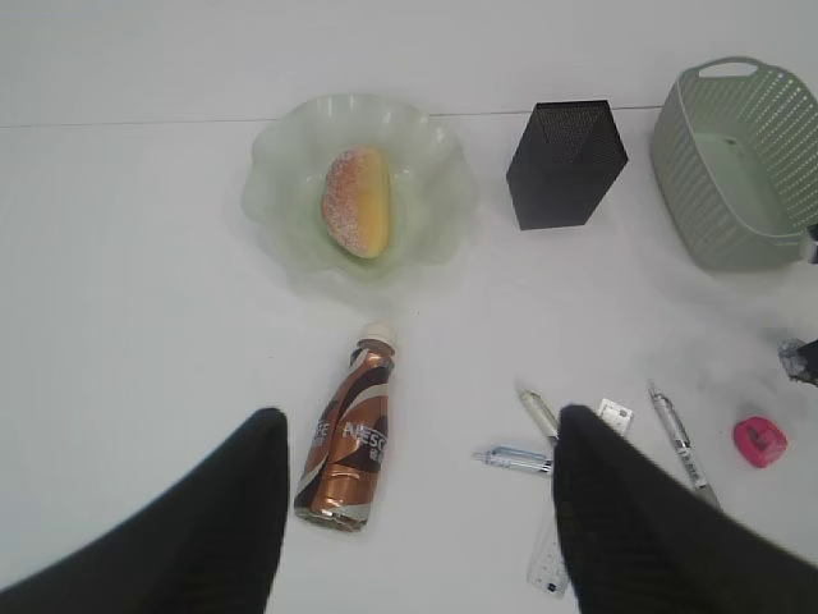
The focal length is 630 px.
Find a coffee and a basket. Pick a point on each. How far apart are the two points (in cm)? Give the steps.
Coffee: pixel (352, 441), depth ≈ 47.4 cm
Basket: pixel (748, 173), depth ≈ 71.1 cm
Offset across the image ≈ 48.8 cm
Depth offset = 71.1 − 47.4 = 23.7 cm
Total distance = √(offset across the image² + depth offset²) = √(48.8² + 23.7²) = 54.3 cm
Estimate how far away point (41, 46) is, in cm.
68.9
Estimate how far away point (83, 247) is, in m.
0.587
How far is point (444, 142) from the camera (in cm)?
62.9
